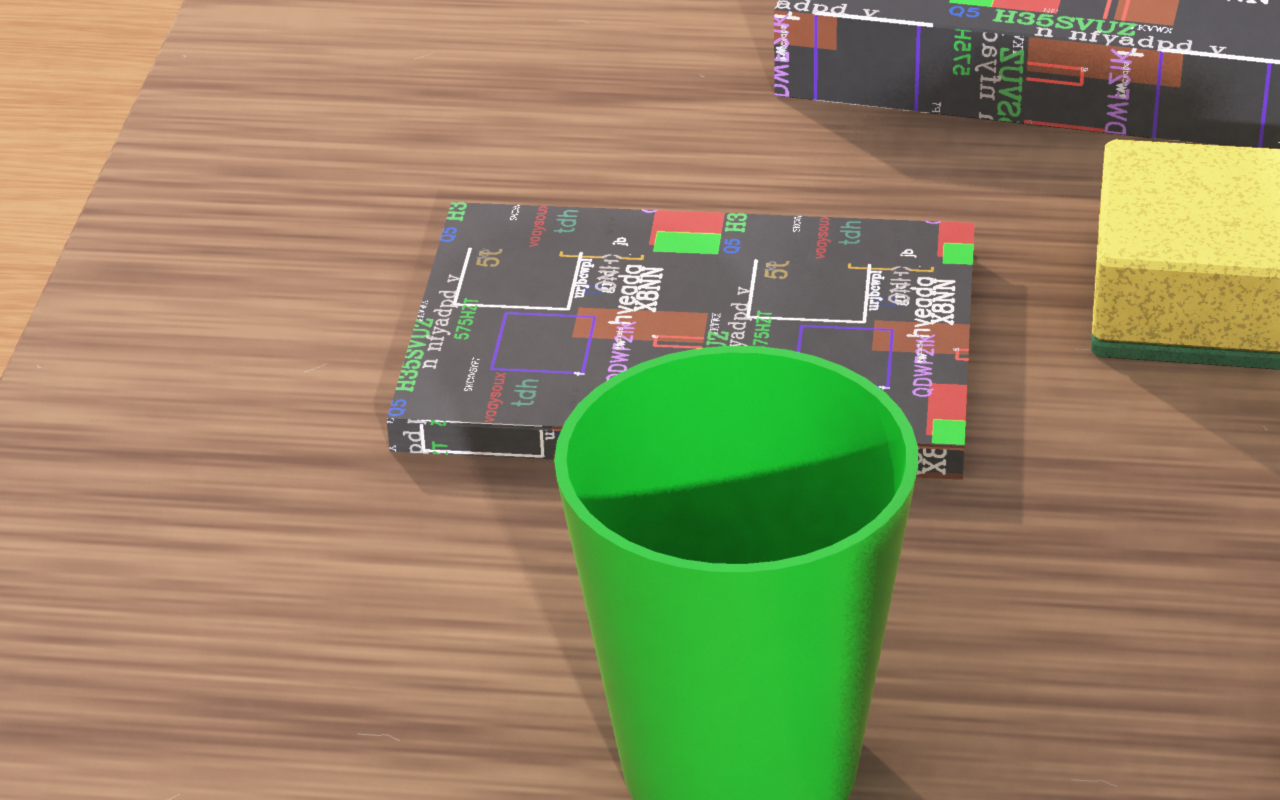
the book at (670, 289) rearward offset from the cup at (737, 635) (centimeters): 24.5
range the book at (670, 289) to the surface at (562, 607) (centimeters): 14.7
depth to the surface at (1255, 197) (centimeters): 95.7
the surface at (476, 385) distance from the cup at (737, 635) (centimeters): 22.9
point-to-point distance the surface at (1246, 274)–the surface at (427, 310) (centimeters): 26.3
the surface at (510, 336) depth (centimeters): 95.2
